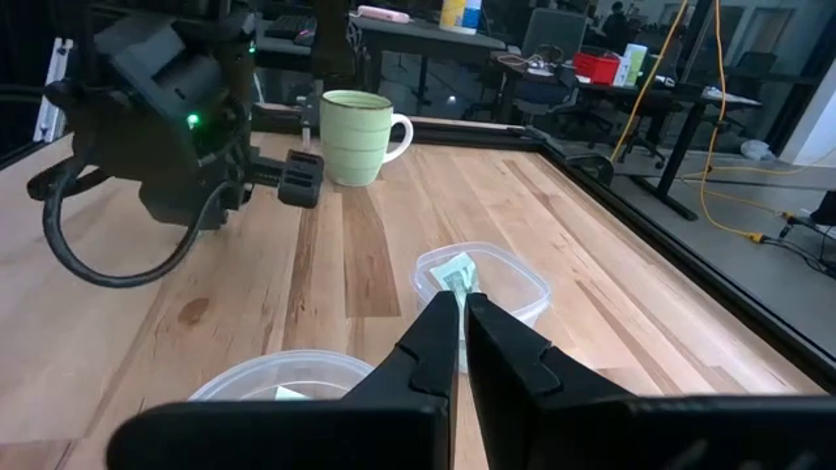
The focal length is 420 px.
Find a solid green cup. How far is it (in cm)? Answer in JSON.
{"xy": [358, 118], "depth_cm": 48.6}
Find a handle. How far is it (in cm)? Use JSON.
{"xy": [399, 119], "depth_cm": 54.3}
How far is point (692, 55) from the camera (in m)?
3.214
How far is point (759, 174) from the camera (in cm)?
409.8
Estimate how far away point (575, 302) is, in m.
0.385
